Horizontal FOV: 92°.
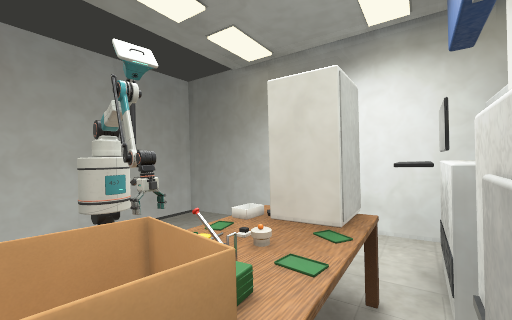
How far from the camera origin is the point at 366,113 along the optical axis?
4.192 metres

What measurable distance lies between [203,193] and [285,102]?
15.689 ft

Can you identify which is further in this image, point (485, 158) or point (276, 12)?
point (276, 12)

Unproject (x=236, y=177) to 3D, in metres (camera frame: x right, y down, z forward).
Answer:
(-0.451, 0.405, 5.748)

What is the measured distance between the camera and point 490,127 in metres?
0.773

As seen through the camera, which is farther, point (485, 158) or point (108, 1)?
point (108, 1)

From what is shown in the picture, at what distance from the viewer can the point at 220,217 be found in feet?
18.458

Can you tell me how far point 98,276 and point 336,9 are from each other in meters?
4.059

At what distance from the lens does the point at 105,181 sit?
4.897 ft

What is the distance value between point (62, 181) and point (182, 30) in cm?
325.3

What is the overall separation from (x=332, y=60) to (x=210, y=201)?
4.165m

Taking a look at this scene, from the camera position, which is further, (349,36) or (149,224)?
(349,36)

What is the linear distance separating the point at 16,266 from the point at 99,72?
524.3 cm

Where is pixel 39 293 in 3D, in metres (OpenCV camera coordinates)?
(-0.522, 0.322, 0.599)

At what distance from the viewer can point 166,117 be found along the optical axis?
19.763 ft

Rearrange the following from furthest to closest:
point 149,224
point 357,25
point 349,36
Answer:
1. point 349,36
2. point 357,25
3. point 149,224

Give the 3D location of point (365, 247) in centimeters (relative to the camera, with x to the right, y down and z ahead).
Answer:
(94.2, 75.3, 213.9)

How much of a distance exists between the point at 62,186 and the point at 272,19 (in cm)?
441.3

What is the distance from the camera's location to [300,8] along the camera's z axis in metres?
3.471

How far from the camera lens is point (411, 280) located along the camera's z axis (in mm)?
2564

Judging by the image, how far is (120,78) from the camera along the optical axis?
201.41 inches

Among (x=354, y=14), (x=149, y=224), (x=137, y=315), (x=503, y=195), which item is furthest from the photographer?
(x=354, y=14)

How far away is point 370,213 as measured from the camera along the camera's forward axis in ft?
13.708
